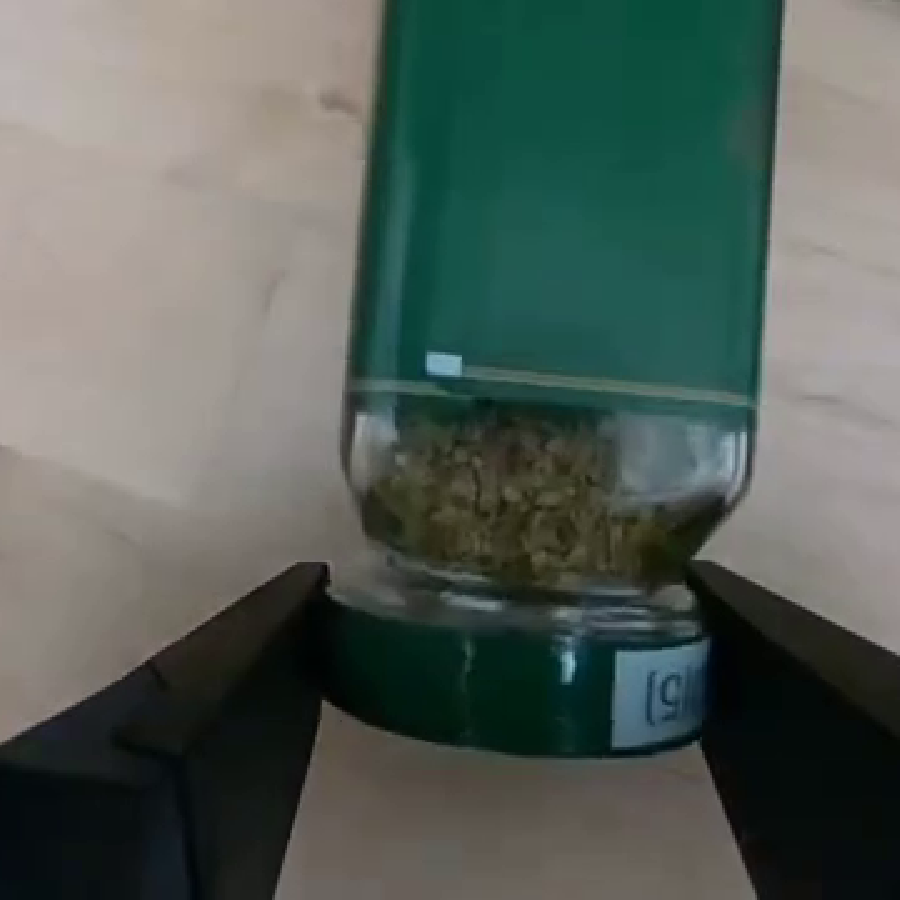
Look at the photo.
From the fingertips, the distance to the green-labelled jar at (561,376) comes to 1.4 inches.
